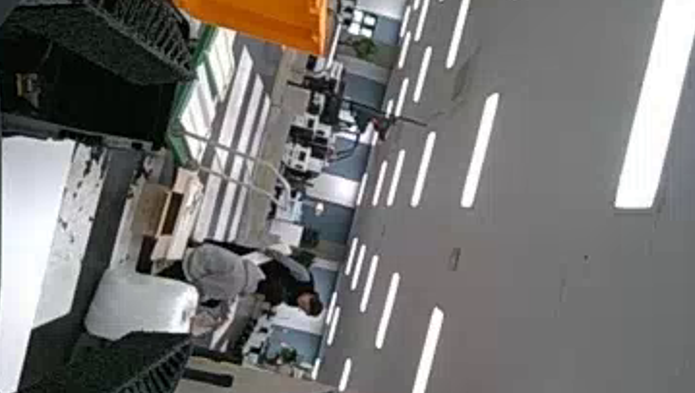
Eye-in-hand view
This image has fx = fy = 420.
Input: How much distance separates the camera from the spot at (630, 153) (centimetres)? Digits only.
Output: 225.4
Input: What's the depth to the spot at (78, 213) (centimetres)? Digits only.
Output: 205.0
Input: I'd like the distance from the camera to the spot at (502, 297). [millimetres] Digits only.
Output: 3303
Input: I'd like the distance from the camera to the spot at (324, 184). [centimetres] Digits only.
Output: 1284.1
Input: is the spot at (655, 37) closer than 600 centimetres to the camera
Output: Yep.
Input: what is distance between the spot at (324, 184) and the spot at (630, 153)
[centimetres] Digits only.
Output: 1082.1
